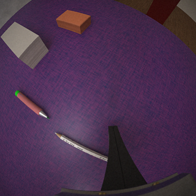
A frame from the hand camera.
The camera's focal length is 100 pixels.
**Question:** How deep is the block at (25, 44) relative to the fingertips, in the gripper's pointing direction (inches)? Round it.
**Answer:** The block at (25, 44): 1 in.

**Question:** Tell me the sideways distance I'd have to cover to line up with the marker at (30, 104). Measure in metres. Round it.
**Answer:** 0.13 m left, approximately.

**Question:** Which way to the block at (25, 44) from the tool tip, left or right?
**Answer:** Going by the photo, left.

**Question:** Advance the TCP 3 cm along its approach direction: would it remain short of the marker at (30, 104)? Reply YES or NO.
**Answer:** NO

